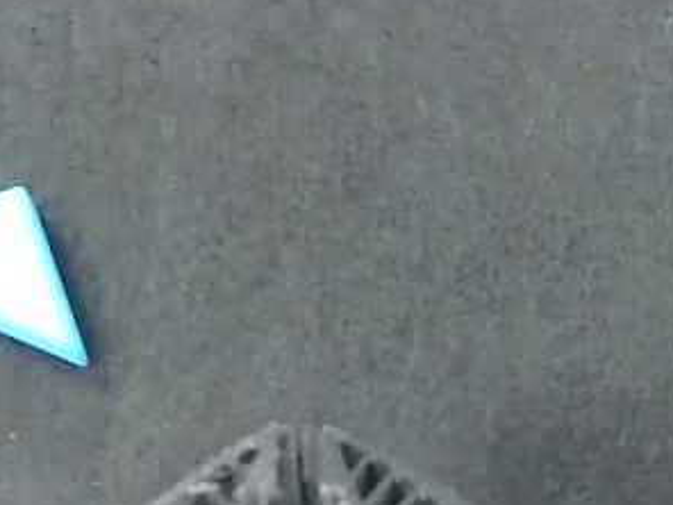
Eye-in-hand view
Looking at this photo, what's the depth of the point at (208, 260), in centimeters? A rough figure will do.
19 centimeters.
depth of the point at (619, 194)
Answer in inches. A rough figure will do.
8 inches.
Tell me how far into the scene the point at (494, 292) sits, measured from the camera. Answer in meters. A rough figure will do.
0.19 meters.
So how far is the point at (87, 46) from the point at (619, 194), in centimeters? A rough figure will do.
11 centimeters.
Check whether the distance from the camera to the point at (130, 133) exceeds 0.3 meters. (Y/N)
N.
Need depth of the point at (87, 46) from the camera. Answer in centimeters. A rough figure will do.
21 centimeters.
